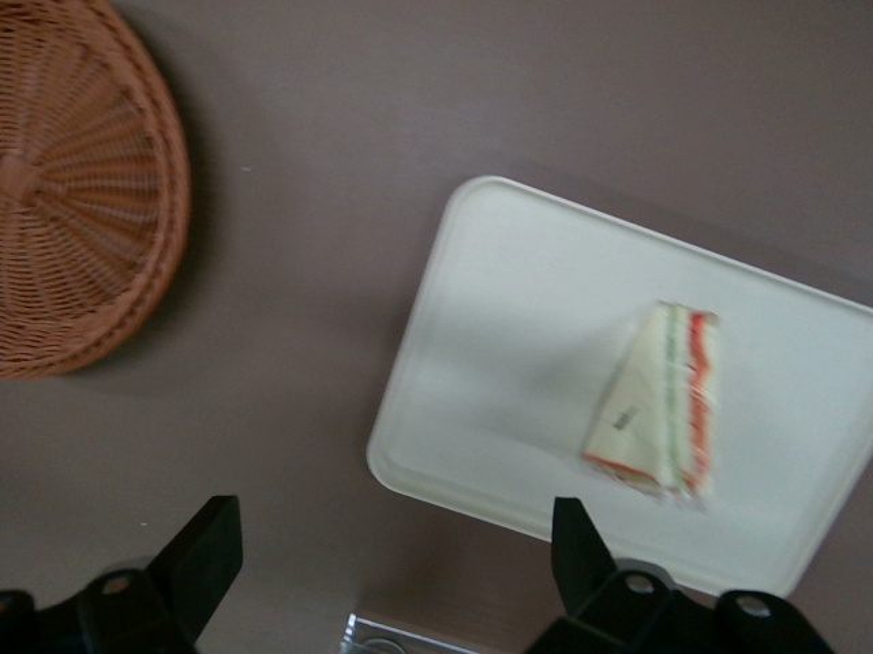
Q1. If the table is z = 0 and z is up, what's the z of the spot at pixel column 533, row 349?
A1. 0.0 cm.

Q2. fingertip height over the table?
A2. 26.6 cm.

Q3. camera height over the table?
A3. 41.3 cm.

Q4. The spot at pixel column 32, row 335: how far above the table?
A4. 2.8 cm.

